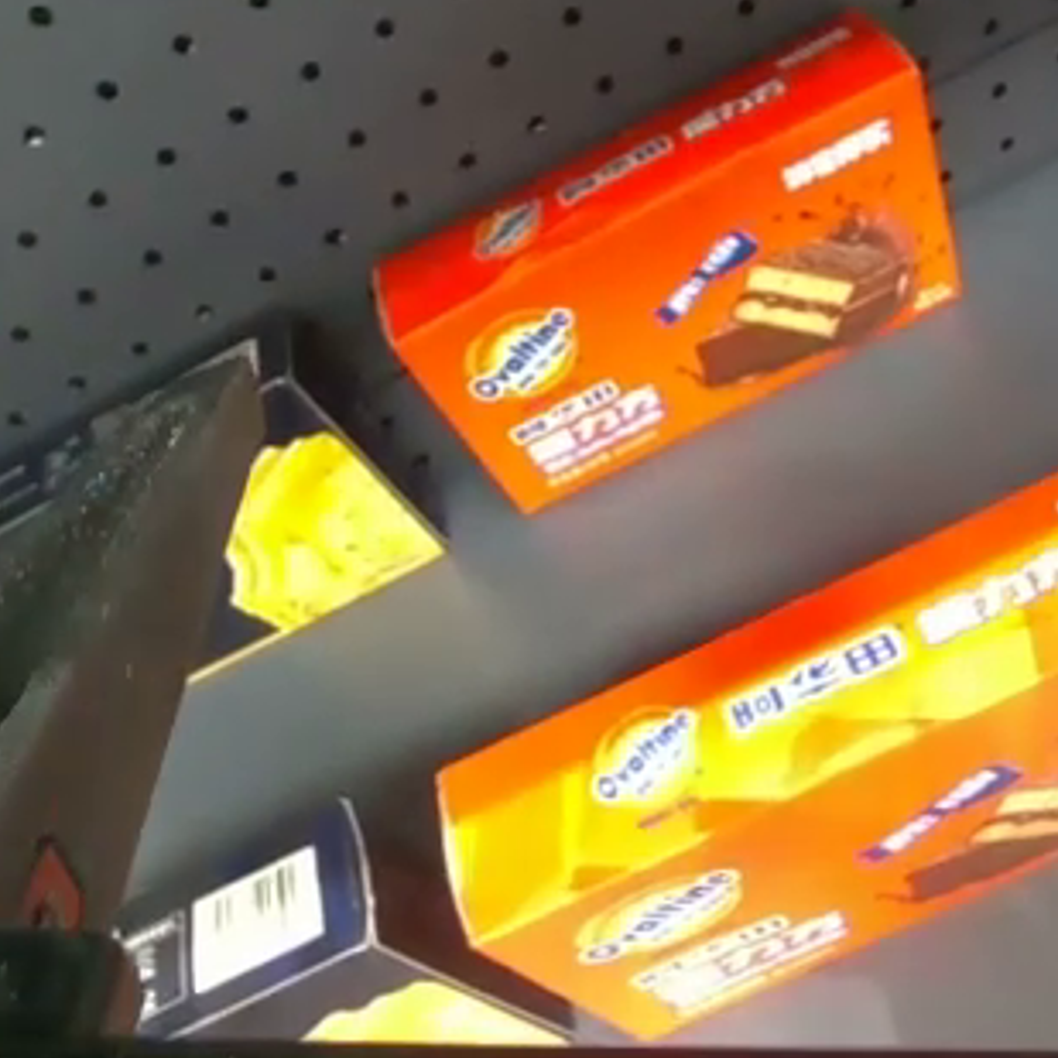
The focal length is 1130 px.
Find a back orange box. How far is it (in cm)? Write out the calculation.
Location: (676, 272)
Opposite edges: (429, 405), (937, 136)
Apparent span = √((937 − 429)² + (405 − 136)²) = 575 px
Physical span ≈ 17.9 cm
Distance from the camera = focal length × physical span ÷ apparent span = 1130 × 17.9 ÷ 575 = 35.2 cm
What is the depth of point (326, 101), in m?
0.331
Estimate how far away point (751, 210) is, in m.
0.344
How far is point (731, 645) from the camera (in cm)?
23.0
